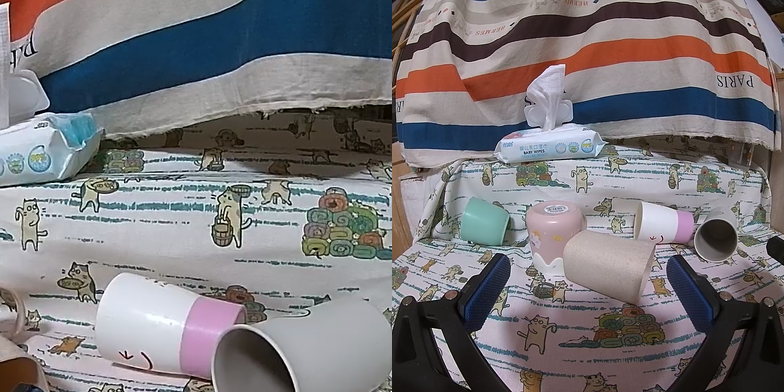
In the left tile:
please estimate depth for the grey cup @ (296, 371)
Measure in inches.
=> 8.1 inches
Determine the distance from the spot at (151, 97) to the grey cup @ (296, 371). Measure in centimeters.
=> 33.0 centimeters
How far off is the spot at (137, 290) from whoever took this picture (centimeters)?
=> 32.4 centimeters
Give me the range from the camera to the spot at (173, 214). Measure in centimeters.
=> 37.7 centimeters
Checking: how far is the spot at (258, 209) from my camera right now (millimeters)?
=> 366 millimeters
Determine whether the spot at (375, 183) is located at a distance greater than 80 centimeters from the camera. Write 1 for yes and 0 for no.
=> 0
